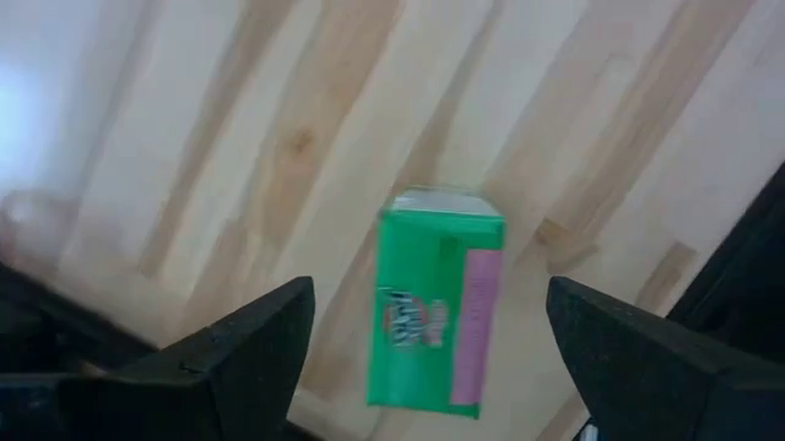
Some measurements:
Q: Is the fingertip distance to the green cereal box at (436, 311) shorter than 2 inches? Answer yes or no.
A: yes
